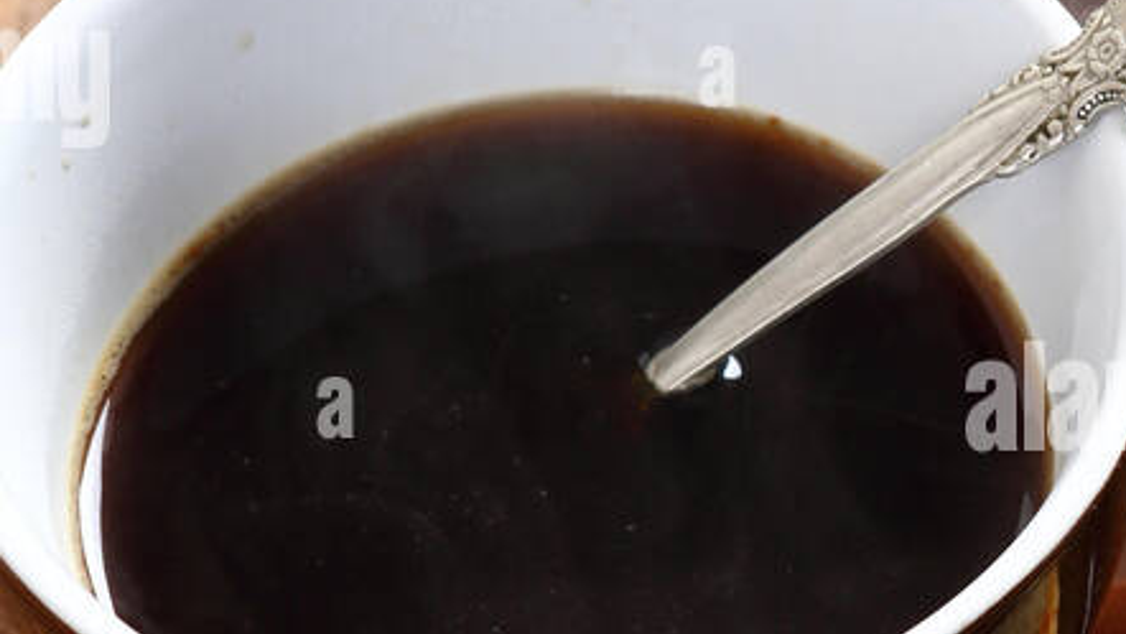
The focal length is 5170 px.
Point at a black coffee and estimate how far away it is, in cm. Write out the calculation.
Pixel: (526, 431)
Endpoints: (87, 467), (999, 403)
Size in the image = √((999 - 87)² + (467 - 403)²) = 914 px
Real size ≈ 8.1 cm
Depth = focal length × real size / size in the image = 5170 × 8.1 / 914 = 45.8 cm
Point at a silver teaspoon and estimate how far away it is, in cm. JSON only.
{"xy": [999, 136], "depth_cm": 45.3}
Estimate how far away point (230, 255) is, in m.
0.466
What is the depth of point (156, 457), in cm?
45.1
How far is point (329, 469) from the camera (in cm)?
45.2
